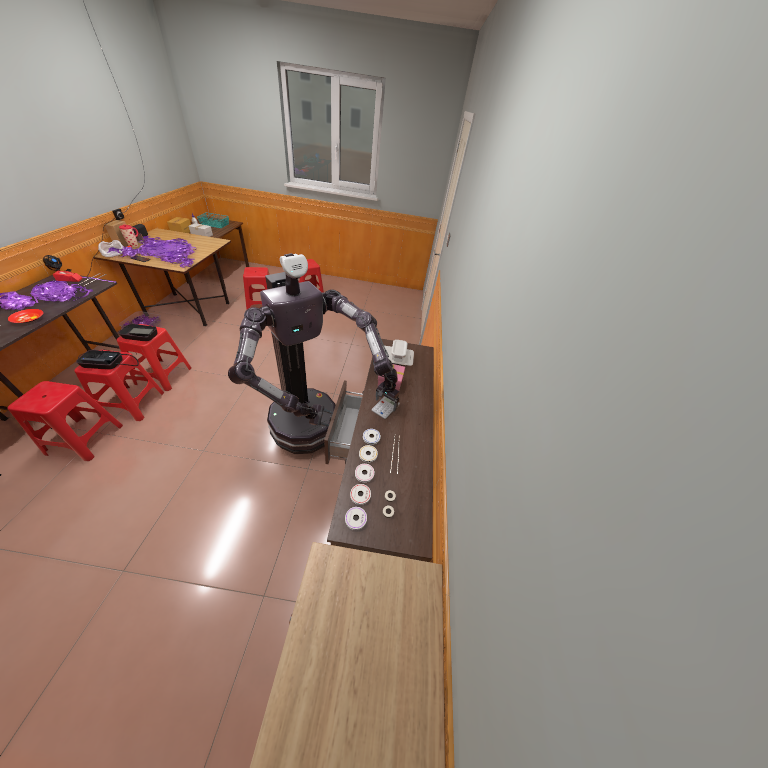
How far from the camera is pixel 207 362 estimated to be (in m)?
2.951

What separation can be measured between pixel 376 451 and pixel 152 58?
14.872 feet

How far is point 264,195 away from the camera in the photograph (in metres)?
3.962

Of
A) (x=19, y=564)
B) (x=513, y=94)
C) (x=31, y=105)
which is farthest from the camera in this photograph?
(x=31, y=105)

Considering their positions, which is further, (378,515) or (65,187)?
(65,187)

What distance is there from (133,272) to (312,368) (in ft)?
7.204

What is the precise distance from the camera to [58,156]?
2.382 metres

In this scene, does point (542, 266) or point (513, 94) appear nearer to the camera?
point (542, 266)

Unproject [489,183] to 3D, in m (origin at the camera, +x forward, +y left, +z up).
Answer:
(1.324, -0.465, 0.883)

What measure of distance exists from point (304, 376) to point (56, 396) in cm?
154.5

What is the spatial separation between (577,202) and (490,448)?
565mm

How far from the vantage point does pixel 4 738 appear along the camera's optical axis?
4.067ft

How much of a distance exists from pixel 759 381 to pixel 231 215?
204.27 inches

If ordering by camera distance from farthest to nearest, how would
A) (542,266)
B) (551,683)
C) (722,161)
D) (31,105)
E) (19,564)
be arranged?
(31,105) > (19,564) > (542,266) > (551,683) > (722,161)

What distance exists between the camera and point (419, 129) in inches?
131.01

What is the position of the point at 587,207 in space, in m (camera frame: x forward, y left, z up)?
(0.529, -0.358, 0.310)

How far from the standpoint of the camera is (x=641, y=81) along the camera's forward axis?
0.443 m

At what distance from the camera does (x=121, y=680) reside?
1.390m

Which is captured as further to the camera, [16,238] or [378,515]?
[16,238]

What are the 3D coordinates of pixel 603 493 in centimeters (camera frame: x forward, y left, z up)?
(38.4, -28.0, -14.0)

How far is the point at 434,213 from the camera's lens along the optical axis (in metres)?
3.867

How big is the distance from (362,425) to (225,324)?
264.5 centimetres

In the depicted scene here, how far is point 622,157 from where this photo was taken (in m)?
0.457
